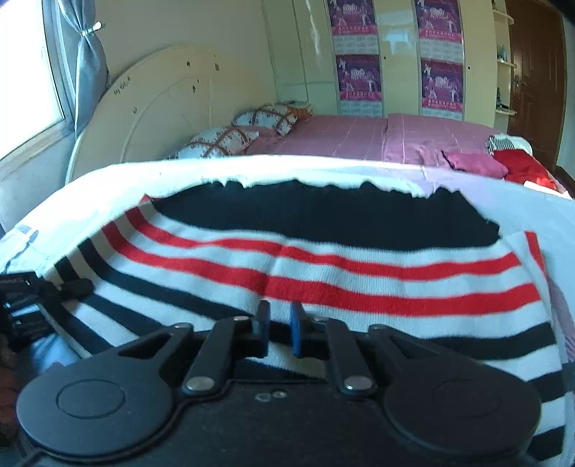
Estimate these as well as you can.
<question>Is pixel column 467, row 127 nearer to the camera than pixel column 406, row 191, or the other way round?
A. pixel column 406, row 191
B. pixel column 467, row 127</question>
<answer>A</answer>
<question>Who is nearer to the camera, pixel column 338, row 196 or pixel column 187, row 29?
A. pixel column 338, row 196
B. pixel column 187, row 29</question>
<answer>A</answer>
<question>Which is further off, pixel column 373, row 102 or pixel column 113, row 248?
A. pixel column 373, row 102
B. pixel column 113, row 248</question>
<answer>A</answer>
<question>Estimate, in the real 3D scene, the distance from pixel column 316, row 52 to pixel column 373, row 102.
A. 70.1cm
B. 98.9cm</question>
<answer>A</answer>
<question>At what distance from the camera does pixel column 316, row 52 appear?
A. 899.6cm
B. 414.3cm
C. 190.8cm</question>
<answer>C</answer>
